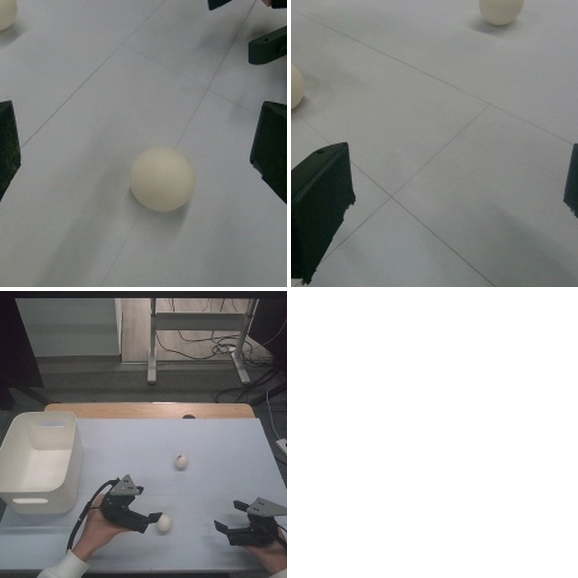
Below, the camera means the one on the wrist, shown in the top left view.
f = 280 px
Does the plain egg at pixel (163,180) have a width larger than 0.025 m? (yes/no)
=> yes
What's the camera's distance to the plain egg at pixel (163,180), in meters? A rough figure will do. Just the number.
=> 0.16
